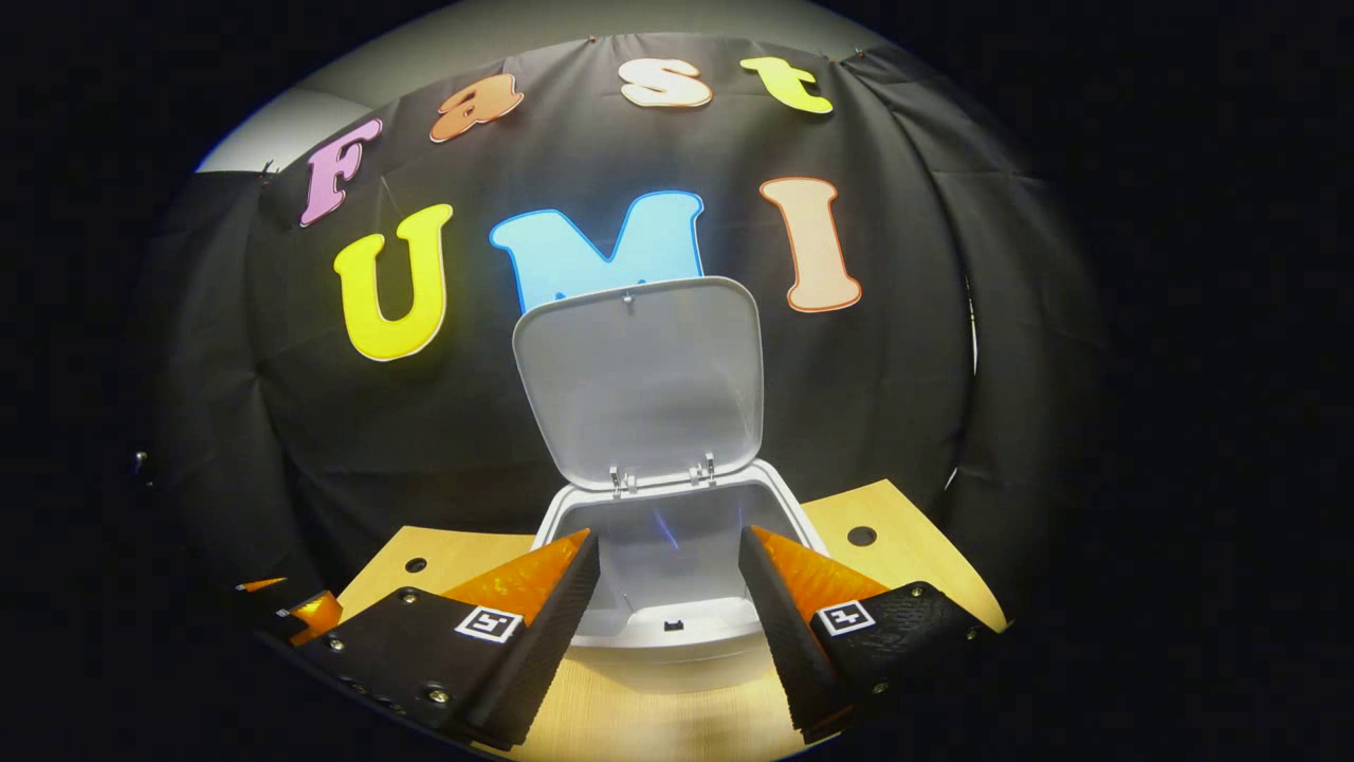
Tell me if the lid seen at (637, 352) is wider than 89 mm. Answer yes or no. yes
